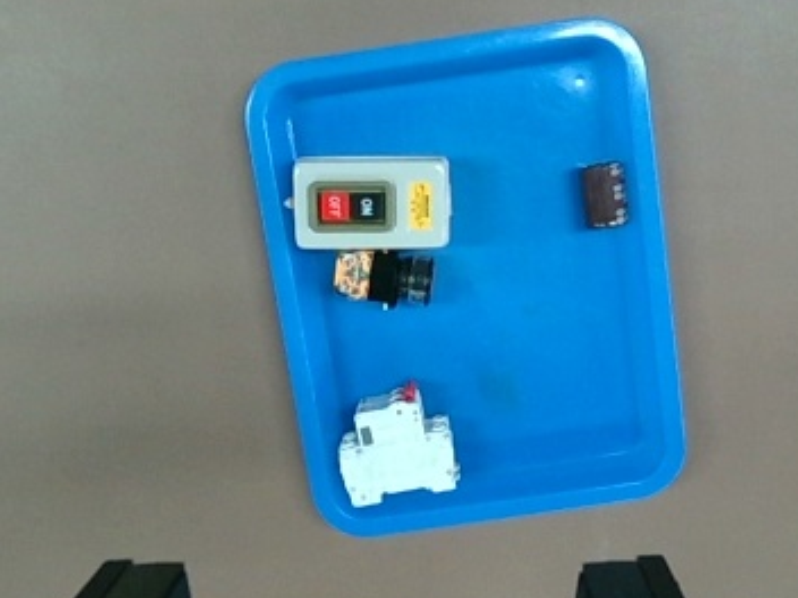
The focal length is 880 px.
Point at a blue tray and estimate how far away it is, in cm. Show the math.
Location: (540, 345)
Edge pixels: (437, 42), (507, 517)
Size in the image = √((507 - 437)² + (517 - 42)²) = 480 px
Real size ≈ 33.0 cm
Distance from the camera = focal length × real size / size in the image = 880 × 33.0 / 480 = 60.5 cm
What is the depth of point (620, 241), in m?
0.615
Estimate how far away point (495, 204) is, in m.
0.612
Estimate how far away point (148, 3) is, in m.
0.587
